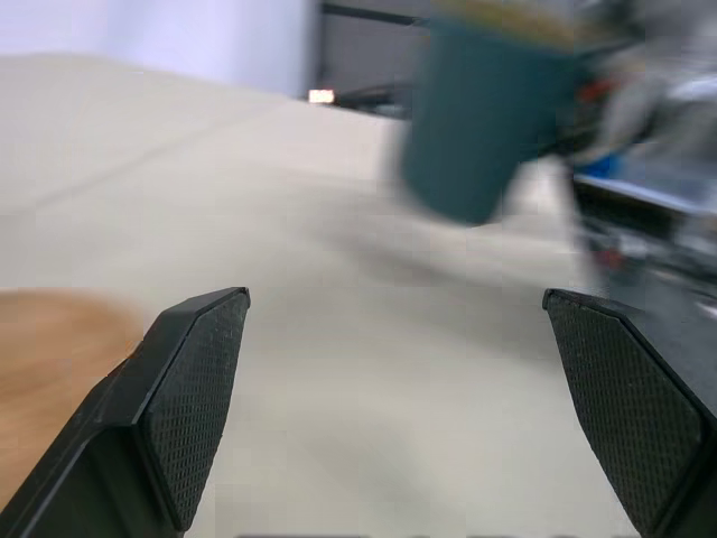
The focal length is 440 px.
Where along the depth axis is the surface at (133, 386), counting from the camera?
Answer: about 6.1 centimetres
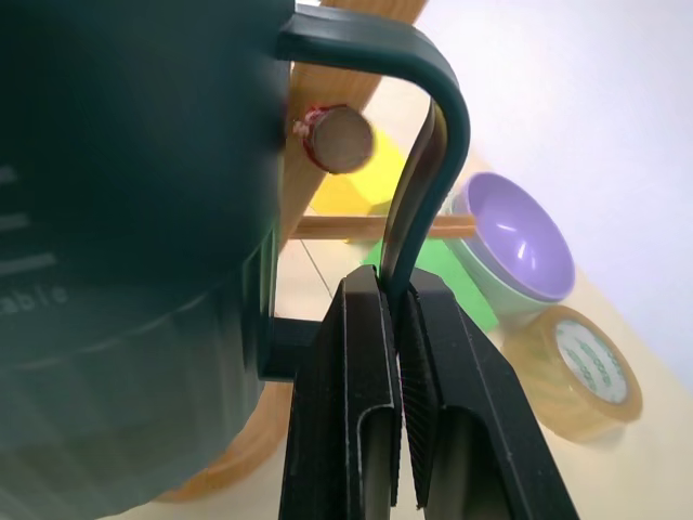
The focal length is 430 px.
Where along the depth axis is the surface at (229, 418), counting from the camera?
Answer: about 9.4 centimetres
